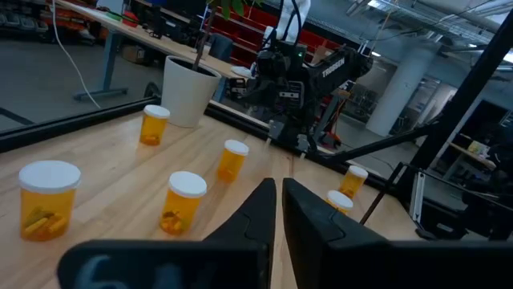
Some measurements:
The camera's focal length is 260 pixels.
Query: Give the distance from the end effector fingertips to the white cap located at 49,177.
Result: around 237 mm
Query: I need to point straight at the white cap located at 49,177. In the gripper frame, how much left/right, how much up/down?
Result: left 202 mm and down 51 mm
